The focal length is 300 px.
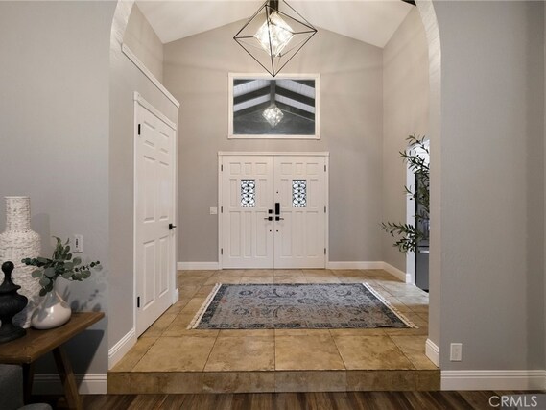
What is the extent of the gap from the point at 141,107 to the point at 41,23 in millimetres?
804

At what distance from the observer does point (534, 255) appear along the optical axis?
6.92 feet

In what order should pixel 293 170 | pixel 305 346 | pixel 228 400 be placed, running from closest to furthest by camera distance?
pixel 228 400, pixel 305 346, pixel 293 170

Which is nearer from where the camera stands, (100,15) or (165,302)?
(100,15)

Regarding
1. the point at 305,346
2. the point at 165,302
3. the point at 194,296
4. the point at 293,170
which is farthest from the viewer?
the point at 293,170

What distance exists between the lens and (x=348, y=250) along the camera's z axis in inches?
218

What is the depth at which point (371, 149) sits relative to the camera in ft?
18.1

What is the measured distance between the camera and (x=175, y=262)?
3564 mm

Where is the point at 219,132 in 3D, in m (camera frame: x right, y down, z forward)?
(-0.98, -1.33, 5.55)

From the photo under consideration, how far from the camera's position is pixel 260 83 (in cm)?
560

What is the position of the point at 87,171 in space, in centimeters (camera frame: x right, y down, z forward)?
(-126, -23, 209)

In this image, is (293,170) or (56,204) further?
(293,170)

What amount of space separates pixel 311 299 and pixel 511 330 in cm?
203

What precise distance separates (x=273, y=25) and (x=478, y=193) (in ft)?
10.2

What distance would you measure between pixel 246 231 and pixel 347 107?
294cm

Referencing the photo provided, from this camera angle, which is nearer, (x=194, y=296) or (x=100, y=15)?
(x=100, y=15)

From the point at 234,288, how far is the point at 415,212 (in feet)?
9.45

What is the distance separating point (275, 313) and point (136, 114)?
7.63 ft

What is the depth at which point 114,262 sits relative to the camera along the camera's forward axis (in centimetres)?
217

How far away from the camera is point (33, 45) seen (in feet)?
6.87

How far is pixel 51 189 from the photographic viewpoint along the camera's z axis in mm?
2088

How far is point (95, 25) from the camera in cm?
210

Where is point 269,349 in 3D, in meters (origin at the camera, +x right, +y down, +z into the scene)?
(-0.03, 1.14, 2.40)
